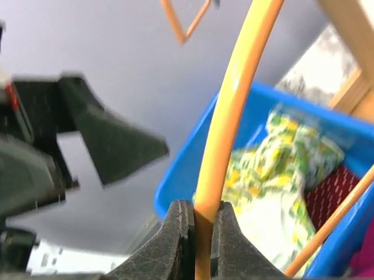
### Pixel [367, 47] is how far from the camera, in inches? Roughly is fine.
22 in.

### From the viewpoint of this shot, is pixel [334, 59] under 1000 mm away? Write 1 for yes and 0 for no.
1

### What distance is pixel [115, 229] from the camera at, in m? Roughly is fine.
0.92 m.

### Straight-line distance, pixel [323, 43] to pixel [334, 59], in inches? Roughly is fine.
2 in.

